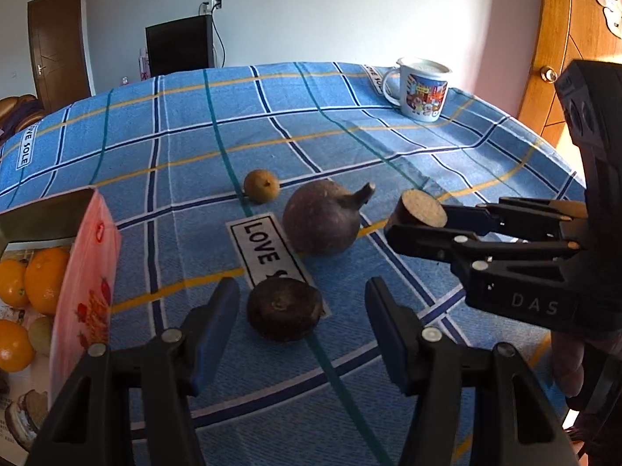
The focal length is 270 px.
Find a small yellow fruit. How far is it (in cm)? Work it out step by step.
Position in the image: (262, 186)
Edge pixels: (243, 190), (279, 181)
Size in pixels = √((279 − 243)² + (190 − 181)²) = 37 px
True size ≈ 2.9 cm
Depth = focal length × true size ÷ size in pixels = 270 × 2.9 ÷ 37 = 21.2 cm
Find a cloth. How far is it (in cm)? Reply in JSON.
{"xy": [397, 160], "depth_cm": 27.4}
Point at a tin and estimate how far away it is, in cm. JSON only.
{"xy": [85, 266], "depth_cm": 11.0}
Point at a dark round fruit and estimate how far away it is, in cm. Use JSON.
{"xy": [285, 314], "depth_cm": 11.8}
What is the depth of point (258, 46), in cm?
128.1
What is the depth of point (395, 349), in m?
0.073
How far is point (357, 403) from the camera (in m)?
0.103
